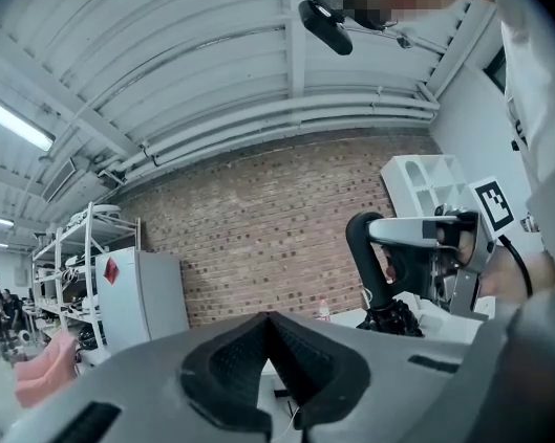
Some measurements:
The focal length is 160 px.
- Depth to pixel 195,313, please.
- 123.8 cm
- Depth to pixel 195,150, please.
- 144.0 cm
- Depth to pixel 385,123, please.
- 162.9 cm
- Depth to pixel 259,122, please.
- 137.5 cm
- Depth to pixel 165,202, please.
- 154.1 cm
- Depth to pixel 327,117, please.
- 151.9 cm
